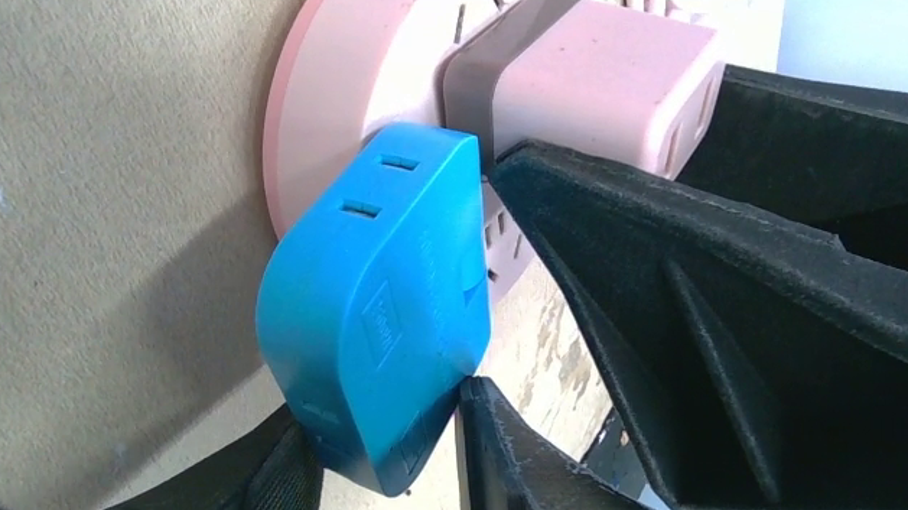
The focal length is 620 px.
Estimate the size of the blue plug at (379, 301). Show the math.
True size: about 5.9 cm
Edge pixels: (308, 435), (469, 134)
Apparent size = sqrt((469 - 308)^2 + (435 - 134)^2) = 341 px
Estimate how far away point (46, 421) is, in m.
0.117
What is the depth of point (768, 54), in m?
0.518
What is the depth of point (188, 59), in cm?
12.2
